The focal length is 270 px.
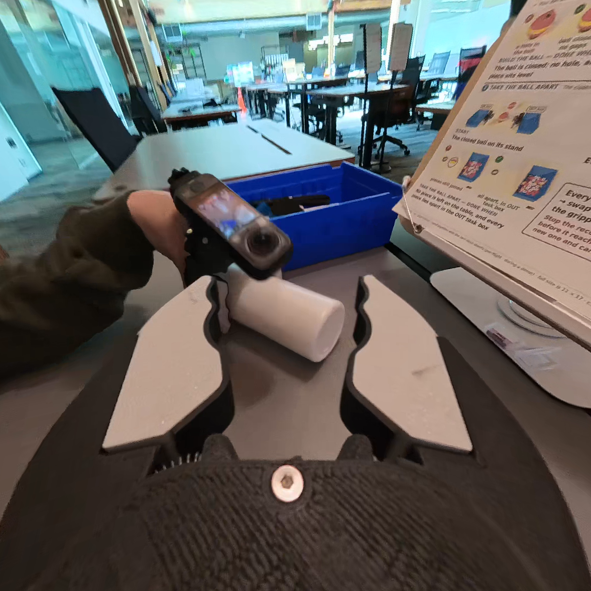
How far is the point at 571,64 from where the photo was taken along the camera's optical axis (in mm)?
236

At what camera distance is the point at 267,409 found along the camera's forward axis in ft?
0.893

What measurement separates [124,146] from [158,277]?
3.823 ft

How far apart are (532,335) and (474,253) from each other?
5.53 inches

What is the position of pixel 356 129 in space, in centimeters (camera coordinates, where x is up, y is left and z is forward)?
(295.8, -106.0, 486.7)

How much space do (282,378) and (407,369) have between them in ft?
0.774

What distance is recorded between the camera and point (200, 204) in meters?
0.217

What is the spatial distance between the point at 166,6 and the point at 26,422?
23.540ft

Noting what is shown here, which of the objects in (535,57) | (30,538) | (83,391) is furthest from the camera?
(535,57)

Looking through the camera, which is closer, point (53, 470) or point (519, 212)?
point (53, 470)

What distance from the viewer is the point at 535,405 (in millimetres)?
265

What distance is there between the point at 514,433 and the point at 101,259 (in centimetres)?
33.4

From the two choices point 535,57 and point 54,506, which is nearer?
point 54,506

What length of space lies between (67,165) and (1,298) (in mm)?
5819

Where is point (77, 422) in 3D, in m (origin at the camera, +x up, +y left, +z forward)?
(-0.030, 0.051, 0.062)

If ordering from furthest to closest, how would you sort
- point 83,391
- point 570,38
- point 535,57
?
point 535,57 > point 570,38 > point 83,391

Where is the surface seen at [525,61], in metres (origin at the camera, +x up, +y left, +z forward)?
(0.223, -0.218, 0.265)

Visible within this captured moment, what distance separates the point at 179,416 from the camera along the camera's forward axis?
64 mm

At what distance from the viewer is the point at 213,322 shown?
0.097 meters

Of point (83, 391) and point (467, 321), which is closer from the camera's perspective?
point (83, 391)

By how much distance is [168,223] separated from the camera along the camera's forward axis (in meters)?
0.255

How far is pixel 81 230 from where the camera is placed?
0.256 m

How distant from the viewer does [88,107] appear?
1104 millimetres
